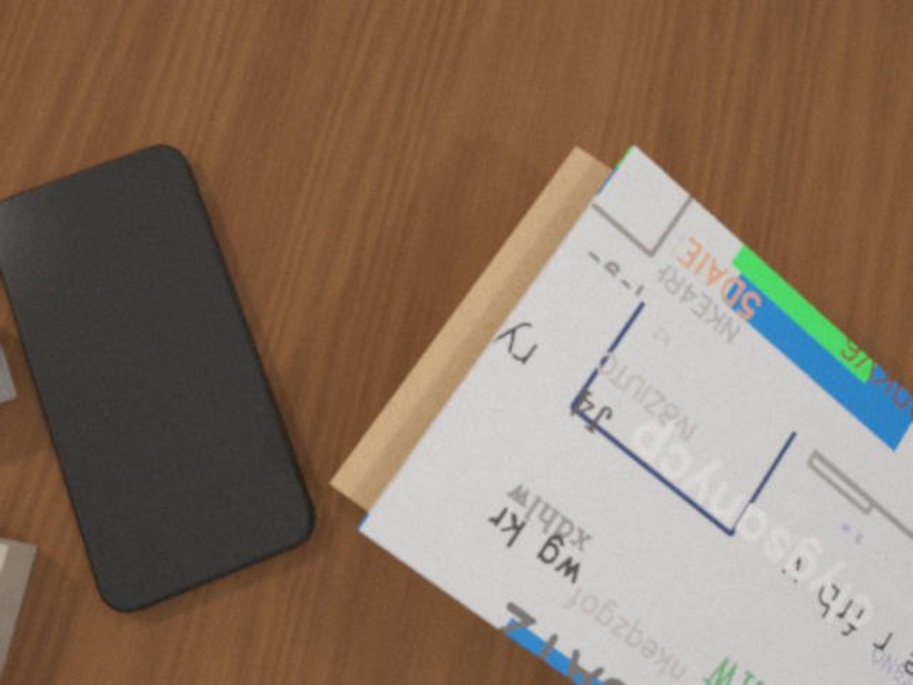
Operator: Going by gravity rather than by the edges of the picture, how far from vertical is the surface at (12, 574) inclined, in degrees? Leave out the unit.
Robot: 0
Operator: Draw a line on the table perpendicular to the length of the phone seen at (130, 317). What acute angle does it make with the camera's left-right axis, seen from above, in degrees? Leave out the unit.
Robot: 26
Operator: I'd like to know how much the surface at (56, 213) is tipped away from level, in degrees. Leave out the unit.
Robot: 0
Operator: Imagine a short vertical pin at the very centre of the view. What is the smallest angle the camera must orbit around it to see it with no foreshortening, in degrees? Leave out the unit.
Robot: 78
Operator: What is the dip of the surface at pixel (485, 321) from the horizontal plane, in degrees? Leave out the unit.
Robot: 0
